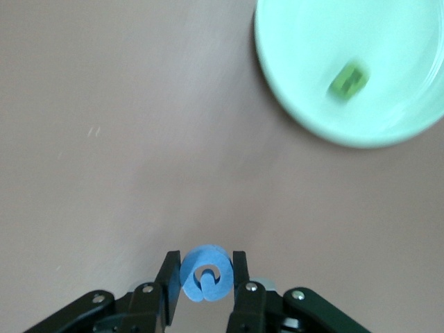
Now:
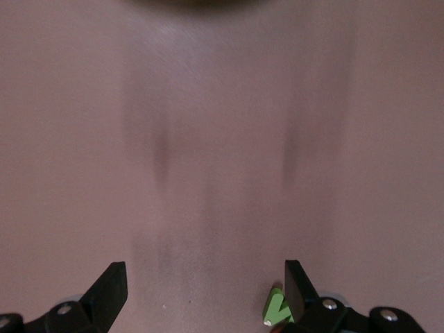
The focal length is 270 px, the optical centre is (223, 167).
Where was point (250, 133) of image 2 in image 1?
[314, 231]
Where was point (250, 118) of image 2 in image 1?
[318, 221]
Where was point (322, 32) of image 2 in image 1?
[385, 185]
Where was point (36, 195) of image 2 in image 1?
[141, 215]
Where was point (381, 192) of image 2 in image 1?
[381, 303]
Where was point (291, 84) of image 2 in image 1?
[353, 210]
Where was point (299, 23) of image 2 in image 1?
[374, 174]
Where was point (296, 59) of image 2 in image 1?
[363, 195]
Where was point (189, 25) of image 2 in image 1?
[306, 146]
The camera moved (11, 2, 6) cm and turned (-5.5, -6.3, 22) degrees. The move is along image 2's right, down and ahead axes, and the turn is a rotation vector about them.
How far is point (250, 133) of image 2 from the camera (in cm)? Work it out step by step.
Same point in image 1: (314, 231)
Lens distortion: small
Corrected for the turn = (314, 231) rotated by (5.5, 6.3, -22) degrees = (360, 162)
Shift in x = 360 - 250 = 110 px
Pixels from centre = 360 - 223 = 137 px
Depth = (focal length * move right - pixels from centre * move ahead) / shift = (270 * 11 - 137 * 6) / 110 = (2970 - 822) / 110 = 2148 / 110 = 19.5 cm
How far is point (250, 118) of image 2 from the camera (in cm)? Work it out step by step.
Same point in image 1: (318, 221)
Lens distortion: small
Corrected for the turn = (318, 221) rotated by (5.5, 6.3, -22) degrees = (360, 150)
Shift in x = 360 - 250 = 110 px
Pixels from centre = 360 - 223 = 137 px
Depth = (focal length * move right - pixels from centre * move ahead) / shift = (270 * 11 - 137 * 6) / 110 = (2970 - 822) / 110 = 2148 / 110 = 19.5 cm
